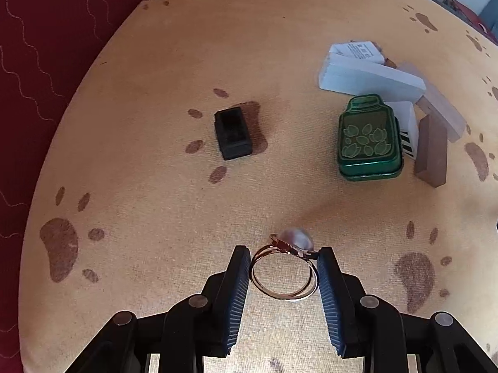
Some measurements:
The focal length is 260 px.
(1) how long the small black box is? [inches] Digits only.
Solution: 1.2
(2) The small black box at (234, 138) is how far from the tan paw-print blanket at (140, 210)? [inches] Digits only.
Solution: 3.0
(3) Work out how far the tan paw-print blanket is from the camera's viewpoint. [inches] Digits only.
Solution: 5.7
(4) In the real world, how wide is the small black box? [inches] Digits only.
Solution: 0.8
